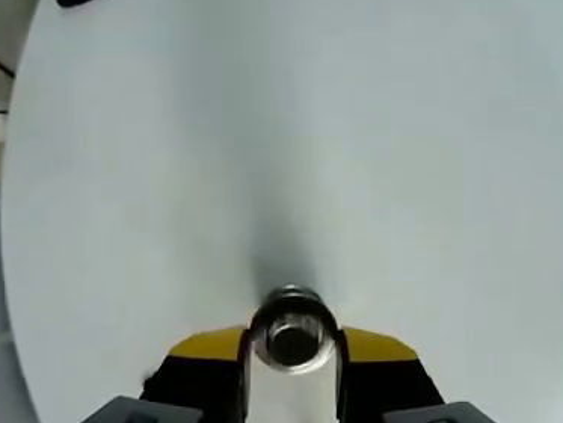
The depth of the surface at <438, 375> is 16.3 centimetres.
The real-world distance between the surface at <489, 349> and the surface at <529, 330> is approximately 3.7 centimetres.
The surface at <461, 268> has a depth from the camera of 17.3 centimetres.
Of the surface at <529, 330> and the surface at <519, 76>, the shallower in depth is the surface at <529, 330>.
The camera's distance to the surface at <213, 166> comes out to 18.6 centimetres.
